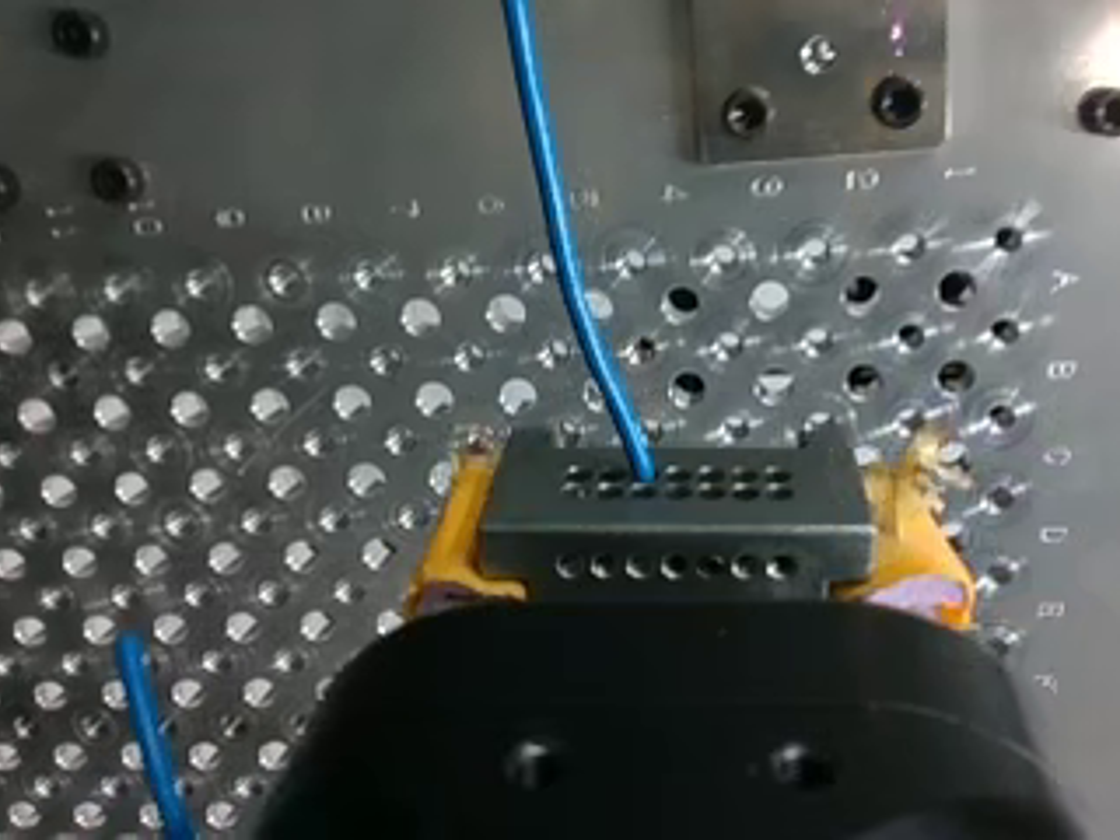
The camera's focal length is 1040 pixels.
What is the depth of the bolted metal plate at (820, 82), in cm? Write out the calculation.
Physical size ≈ 5.0 cm
Edge pixels: (694, 82), (943, 82)
Size in the image = 943 - 694 = 249 px
Depth = focal length · physical size / size in the image = 1040 · 5.0 / 249 = 20.9 cm
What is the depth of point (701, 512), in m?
0.114
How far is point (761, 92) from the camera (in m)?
0.212
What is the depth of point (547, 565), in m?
0.115
